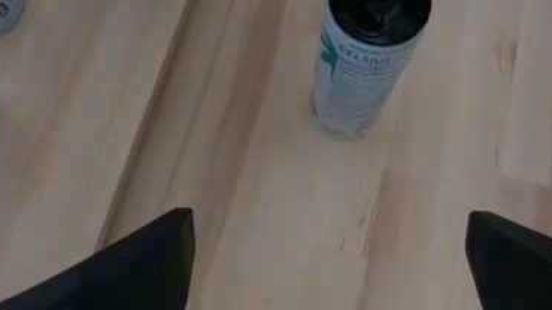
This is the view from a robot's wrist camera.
depth from camera for point x=302, y=14

0.425 m

I want to know how far point x=302, y=14 is from point x=120, y=143.

0.193 m

When you look at this photo, can you tell me which of the two, point x=434, y=306 or point x=300, y=30, is positioned farther away from the camera that took it?

point x=300, y=30

How far is point x=300, y=30 from point x=264, y=185?

0.141 m

Has point x=120, y=143 got more than 0.14 m of space between it and the camera? Return a boolean.

true

depth of point x=403, y=197

0.380 m

Calculate the distance from point x=455, y=307 to point x=403, y=197.

0.091 m

At what distance from the camera does point x=455, y=307 appear?

0.356 m

